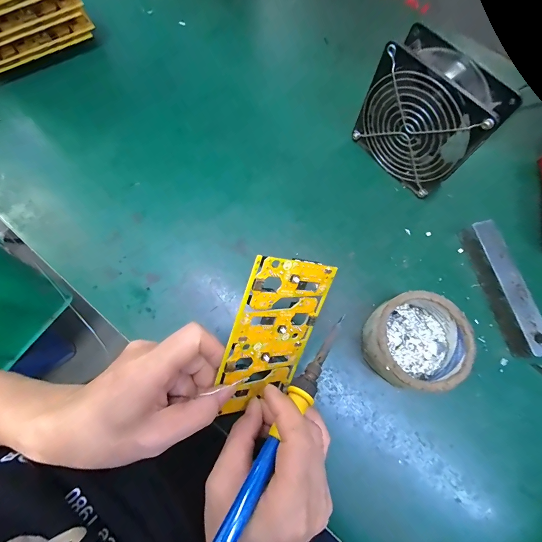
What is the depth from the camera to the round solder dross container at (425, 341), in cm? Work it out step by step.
Edge pixels: (361, 341), (475, 341)
True span across the view ≈ 10.7 cm
Span in pixels = 475 - 361 = 114 px
Focal length ≈ 300 px
Distance = focal length · true span / span in pixels = 300 · 10.7 / 114 = 28.2 cm
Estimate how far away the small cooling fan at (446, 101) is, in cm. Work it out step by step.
Edge pixels: (468, 56), (380, 166)
True span across the view ≈ 14.5 cm
Span in pixels = √((468 - 380)² + (166 - 56)²) = 141 px
Distance = focal length · true span / span in pixels = 300 · 14.5 / 141 = 30.9 cm
